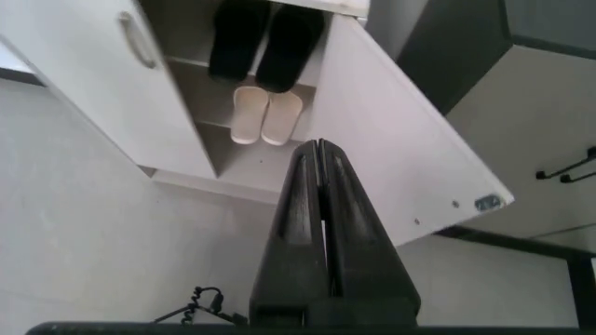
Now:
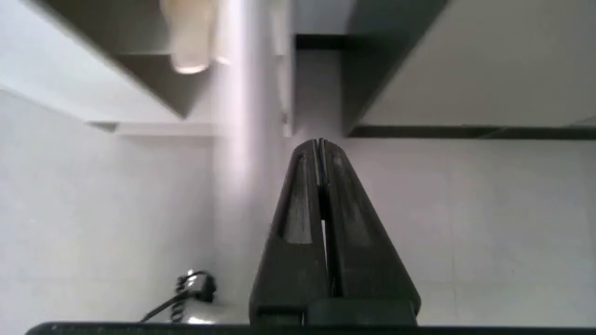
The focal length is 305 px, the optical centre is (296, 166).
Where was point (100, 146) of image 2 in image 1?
[135, 187]
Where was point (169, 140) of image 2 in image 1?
[194, 193]
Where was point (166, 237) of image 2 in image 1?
[170, 279]
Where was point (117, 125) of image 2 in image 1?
[156, 171]
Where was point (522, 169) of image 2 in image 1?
[495, 271]
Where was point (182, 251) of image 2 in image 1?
[181, 295]
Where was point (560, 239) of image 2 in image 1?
out of view
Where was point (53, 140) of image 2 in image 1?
[98, 175]
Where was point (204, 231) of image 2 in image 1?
[206, 279]
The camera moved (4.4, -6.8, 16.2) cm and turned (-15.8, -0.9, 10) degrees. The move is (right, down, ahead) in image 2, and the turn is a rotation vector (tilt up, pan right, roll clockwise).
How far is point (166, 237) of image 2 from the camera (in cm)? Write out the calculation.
In image 1: (170, 279)
Lens distortion: small
Corrected for the turn = (170, 279) rotated by (15.8, 0.9, -10) degrees = (197, 208)
Disparity in x = 197 - 166 = 31 px
Pixels from centre = 197 - 296 = -99 px
Depth = (focal length * move right - pixels from centre * move ahead) / disparity = (305 * 4.4 - (-99) * 16.2) / 31 = (1342 - (-1603.8)) / 31 = 2945.8 / 31 = 95.0 cm
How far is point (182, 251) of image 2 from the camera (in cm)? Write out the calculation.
In image 1: (181, 295)
Lens distortion: small
Corrected for the turn = (181, 295) rotated by (15.8, 0.9, -10) degrees = (210, 220)
Disparity in y = 220 - 251 = -31 px
Pixels from centre = 220 - 166 = 54 px
Depth = (focal length * move down - pixels from centre * move ahead) / disparity = (305 * (-6.8) - 54 * 16.2) / (-31) = (-2074 - 874.8) / (-31) = -2948.8 / (-31) = 95.1 cm
